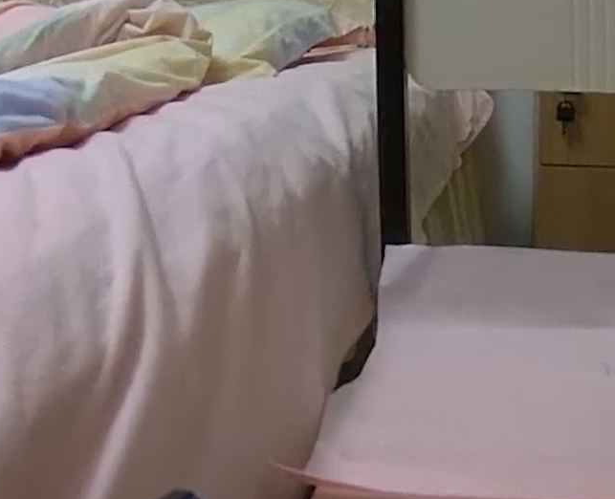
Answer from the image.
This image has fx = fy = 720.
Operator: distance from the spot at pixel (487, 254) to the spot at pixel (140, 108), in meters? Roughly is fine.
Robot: 0.32 m.
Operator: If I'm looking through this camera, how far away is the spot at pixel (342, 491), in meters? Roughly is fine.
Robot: 0.36 m.
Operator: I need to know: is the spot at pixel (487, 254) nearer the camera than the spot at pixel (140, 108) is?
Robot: Yep.
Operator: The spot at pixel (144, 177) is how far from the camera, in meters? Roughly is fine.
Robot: 0.39 m.
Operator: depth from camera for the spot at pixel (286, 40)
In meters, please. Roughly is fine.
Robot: 0.94 m.
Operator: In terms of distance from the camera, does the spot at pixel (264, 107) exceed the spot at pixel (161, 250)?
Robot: Yep.
